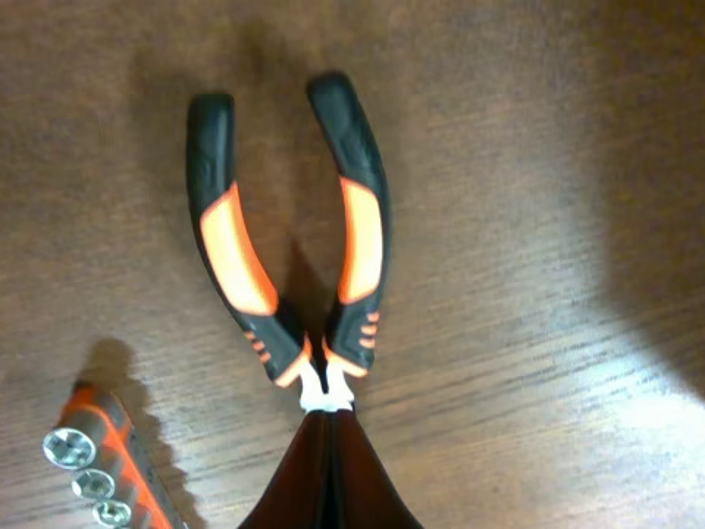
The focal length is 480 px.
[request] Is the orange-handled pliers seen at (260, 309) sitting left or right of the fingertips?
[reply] Left
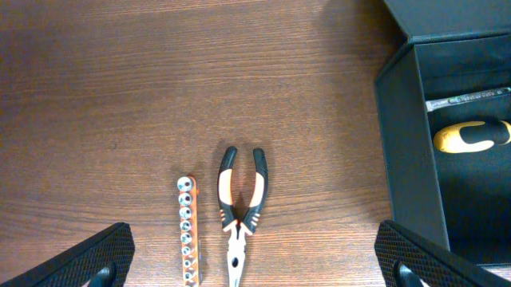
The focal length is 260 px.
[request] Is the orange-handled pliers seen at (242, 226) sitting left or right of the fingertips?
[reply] Left
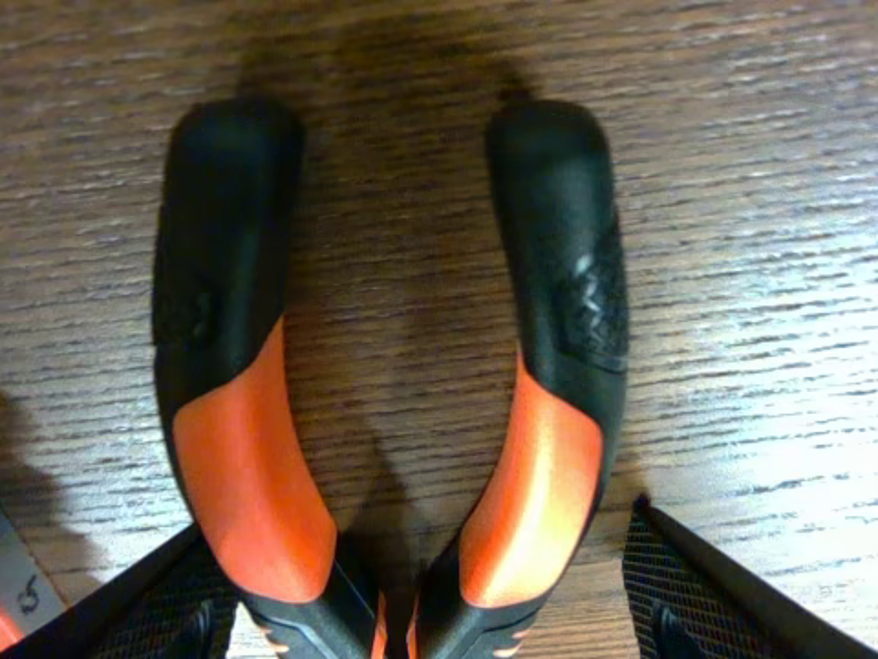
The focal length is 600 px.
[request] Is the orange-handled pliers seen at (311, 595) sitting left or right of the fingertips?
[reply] Left
